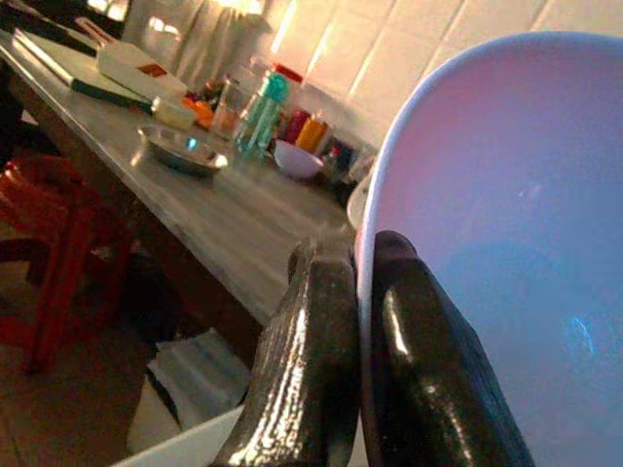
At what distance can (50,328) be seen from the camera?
96.7 centimetres

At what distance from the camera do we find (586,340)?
135mm

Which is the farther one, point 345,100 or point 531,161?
point 345,100

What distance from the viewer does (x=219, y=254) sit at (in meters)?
0.45

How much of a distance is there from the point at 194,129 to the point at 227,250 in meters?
0.62

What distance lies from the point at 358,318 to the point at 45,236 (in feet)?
3.45

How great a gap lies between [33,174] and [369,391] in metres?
1.12

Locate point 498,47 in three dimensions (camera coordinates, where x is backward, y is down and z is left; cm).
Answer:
(-9.0, -4.2, -4.3)

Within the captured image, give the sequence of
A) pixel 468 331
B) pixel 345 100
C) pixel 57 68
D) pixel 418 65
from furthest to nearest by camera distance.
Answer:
1. pixel 345 100
2. pixel 418 65
3. pixel 57 68
4. pixel 468 331

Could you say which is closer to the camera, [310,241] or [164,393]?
[310,241]

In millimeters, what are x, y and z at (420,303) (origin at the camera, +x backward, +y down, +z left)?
(-65, 12, -18)

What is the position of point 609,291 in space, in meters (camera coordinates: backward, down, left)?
(-0.134, 0.021, -0.103)

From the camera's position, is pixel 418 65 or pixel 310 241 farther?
pixel 418 65

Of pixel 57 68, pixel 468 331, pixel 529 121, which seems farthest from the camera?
pixel 57 68

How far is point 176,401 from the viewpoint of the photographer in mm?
854

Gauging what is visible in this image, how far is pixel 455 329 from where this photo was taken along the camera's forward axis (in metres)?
0.06

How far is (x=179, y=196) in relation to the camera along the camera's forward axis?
55.0 cm

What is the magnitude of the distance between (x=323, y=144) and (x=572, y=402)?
1.06 m

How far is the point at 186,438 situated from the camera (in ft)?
0.73

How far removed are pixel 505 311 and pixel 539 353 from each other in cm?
1.8

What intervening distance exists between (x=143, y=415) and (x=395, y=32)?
1189 millimetres

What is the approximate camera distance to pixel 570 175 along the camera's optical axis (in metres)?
0.13

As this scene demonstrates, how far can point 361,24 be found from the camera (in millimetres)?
1168
